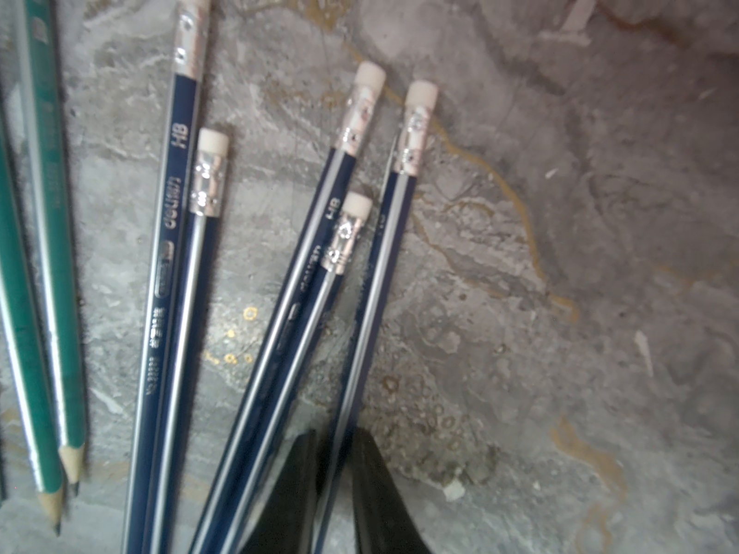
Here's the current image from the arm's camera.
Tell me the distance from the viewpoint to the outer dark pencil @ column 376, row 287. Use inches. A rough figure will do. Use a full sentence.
Looking through the camera, the outer dark pencil @ column 376, row 287 is about 3 in away.
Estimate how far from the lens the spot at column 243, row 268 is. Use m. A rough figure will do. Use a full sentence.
Along the camera's viewing axis, the spot at column 243, row 268 is 0.08 m out.
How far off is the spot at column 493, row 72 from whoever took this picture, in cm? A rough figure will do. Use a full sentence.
The spot at column 493, row 72 has a depth from the camera of 8 cm.
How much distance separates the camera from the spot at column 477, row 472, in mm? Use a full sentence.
The spot at column 477, row 472 sits 101 mm from the camera.
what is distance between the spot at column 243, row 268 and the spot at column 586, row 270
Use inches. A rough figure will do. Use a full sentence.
The vector from the spot at column 243, row 268 to the spot at column 586, row 270 has a length of 4 in.
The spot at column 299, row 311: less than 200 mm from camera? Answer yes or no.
Yes
